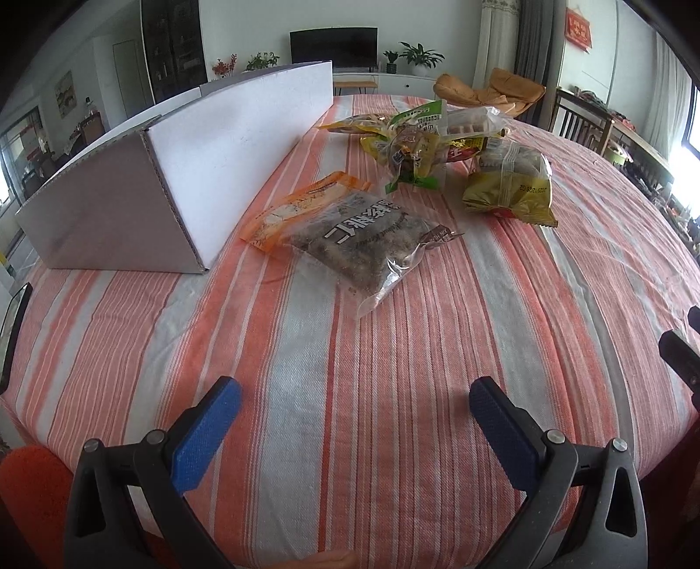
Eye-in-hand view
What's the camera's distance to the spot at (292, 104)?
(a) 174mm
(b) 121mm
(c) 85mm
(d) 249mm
(d)
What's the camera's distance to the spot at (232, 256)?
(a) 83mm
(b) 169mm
(b)
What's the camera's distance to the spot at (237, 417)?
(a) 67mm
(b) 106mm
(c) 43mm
(b)
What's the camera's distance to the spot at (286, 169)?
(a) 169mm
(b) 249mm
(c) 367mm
(b)
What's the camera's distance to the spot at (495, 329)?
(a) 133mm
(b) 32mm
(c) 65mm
(a)
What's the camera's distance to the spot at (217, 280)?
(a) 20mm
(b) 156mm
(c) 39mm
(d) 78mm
(b)
